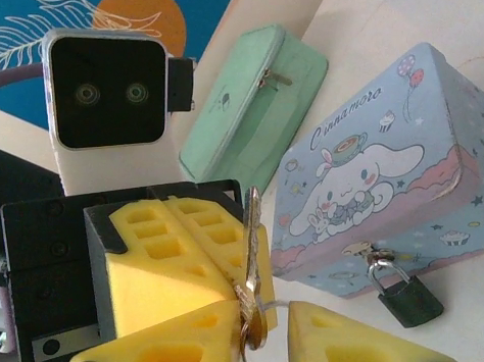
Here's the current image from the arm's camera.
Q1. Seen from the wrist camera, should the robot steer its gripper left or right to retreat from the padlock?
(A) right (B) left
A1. B

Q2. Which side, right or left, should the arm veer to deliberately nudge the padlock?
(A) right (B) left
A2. A

